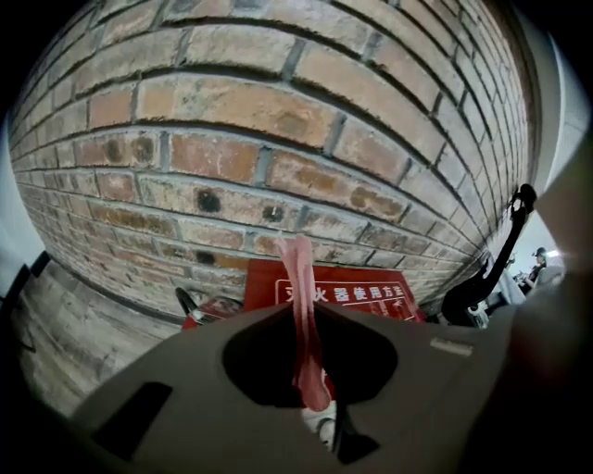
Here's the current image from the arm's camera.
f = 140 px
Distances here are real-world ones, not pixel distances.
<question>What's the spatial distance between the spot at x=283, y=293 and the spot at x=369, y=202?</question>
<answer>7.1 in</answer>
<question>Measure how far the spot at x=415, y=250 and the spot at x=289, y=226 are from each other.</question>
<answer>13.3 in</answer>
<question>Along the viewing direction, how far away is the spot at x=283, y=293?</question>
<answer>7.1 in</answer>
